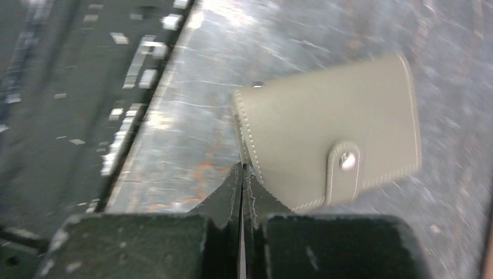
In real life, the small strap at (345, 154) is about 1.4 inches long.
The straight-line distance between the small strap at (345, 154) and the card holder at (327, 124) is 0.8 inches.
